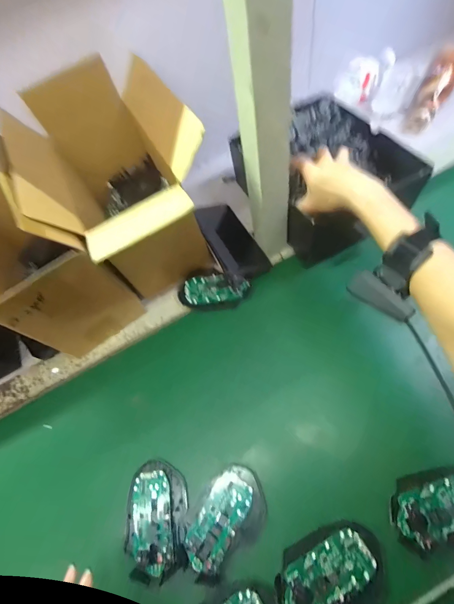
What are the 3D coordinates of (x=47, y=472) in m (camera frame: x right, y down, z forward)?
(-0.284, 0.271, 0.468)

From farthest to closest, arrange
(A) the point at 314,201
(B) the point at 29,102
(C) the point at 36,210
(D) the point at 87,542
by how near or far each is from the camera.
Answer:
(D) the point at 87,542
(B) the point at 29,102
(A) the point at 314,201
(C) the point at 36,210

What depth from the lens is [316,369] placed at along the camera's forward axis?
1.665ft

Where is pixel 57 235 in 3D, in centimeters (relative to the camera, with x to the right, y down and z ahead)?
(-17.9, -7.0, 31.1)

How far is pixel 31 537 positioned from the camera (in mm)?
446

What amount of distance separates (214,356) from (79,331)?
0.24 m

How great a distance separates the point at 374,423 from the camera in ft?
1.40

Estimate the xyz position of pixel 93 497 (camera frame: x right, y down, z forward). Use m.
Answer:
(-0.220, 0.322, 0.487)

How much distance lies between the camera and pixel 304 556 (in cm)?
31.8

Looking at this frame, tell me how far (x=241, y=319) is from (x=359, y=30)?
25.46 inches

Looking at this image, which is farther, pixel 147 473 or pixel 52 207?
pixel 147 473

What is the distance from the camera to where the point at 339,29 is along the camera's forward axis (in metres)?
0.59

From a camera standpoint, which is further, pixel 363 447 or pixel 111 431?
pixel 111 431

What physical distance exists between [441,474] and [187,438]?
385 millimetres

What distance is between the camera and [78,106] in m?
0.45

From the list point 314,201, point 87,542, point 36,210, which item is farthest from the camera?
point 87,542

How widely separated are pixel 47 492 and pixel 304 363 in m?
0.47

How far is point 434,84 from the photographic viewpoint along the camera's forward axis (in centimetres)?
54.0

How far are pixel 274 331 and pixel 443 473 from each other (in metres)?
0.30

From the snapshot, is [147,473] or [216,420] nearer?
[147,473]

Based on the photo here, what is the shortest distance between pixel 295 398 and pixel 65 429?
0.39 m

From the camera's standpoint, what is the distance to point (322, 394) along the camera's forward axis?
1.620 ft

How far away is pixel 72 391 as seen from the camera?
482 mm
